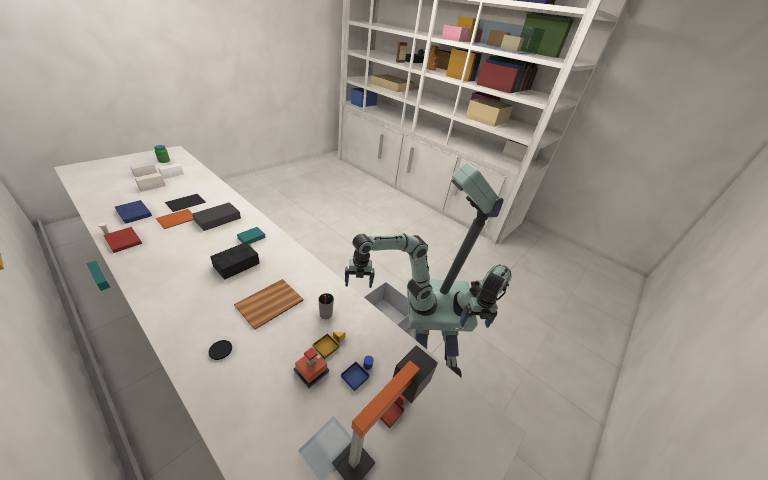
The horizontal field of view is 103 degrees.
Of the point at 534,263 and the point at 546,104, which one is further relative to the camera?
the point at 534,263

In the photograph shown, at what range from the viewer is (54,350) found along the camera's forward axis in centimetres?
157.0

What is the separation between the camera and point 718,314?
1621mm

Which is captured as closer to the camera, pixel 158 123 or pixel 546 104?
pixel 546 104

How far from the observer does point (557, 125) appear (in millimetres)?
3305

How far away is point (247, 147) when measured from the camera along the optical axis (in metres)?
4.071

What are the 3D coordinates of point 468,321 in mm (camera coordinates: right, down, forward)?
(475, 458, 1715)

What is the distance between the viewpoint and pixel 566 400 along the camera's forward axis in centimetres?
218.4

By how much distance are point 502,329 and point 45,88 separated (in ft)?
14.260

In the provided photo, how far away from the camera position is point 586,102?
3.219 metres

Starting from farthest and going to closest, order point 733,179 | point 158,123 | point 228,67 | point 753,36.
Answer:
1. point 228,67
2. point 158,123
3. point 733,179
4. point 753,36

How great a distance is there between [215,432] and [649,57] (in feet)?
13.776

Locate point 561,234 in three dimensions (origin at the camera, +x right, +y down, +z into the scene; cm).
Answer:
(227.4, -7.0, 390.7)

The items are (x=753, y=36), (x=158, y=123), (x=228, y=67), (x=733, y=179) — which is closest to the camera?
(x=753, y=36)

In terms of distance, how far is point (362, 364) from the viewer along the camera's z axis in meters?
1.389

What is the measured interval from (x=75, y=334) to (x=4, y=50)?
7.276ft

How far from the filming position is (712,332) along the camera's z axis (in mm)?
1569

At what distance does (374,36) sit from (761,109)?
14.396 feet

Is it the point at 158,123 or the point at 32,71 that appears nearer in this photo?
the point at 32,71

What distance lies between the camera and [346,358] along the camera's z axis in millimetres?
1403

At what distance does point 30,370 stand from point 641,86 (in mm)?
4613

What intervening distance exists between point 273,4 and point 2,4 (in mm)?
2195

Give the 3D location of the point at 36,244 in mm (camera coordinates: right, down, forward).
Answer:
(-2949, 38, 2588)
